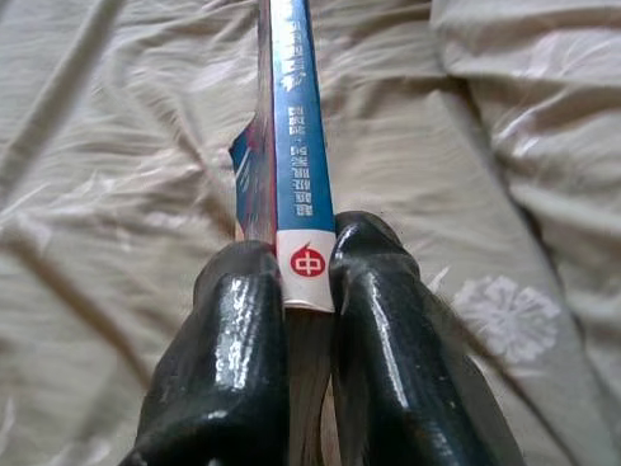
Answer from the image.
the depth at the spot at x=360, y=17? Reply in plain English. The camera's distance to the spot at x=360, y=17 comes out to 59.4 cm.
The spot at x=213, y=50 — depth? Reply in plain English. Looking through the camera, the spot at x=213, y=50 is about 56.3 cm away.
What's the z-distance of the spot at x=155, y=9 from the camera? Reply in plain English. The estimated depth of the spot at x=155, y=9 from the camera is 62.1 cm.
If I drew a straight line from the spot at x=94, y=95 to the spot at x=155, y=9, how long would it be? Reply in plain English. The spot at x=155, y=9 lies at a distance from the spot at x=94, y=95 of about 18.3 cm.
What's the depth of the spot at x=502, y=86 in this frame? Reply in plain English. The range from the camera to the spot at x=502, y=86 is 39.4 cm.
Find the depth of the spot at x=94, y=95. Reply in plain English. The z-distance from the camera to the spot at x=94, y=95 is 50.3 cm.
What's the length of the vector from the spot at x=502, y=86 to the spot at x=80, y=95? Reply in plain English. distance from the spot at x=502, y=86 to the spot at x=80, y=95 is roughly 39.3 cm
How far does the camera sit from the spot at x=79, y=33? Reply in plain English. The camera's distance to the spot at x=79, y=33 comes out to 58.2 cm.
